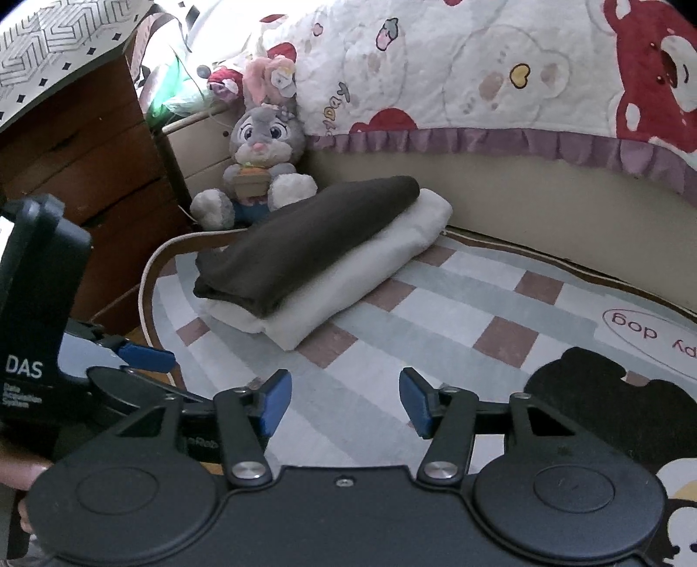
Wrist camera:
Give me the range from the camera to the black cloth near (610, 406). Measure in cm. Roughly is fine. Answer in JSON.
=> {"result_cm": 25}
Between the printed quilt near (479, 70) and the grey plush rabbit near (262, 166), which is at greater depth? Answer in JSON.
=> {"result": "grey plush rabbit"}
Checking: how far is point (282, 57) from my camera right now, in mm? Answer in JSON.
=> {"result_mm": 679}
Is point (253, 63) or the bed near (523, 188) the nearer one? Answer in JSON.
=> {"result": "bed near (523, 188)"}
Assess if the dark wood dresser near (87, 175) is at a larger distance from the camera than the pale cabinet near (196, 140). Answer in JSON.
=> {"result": false}
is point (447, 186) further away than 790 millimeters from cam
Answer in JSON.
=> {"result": false}
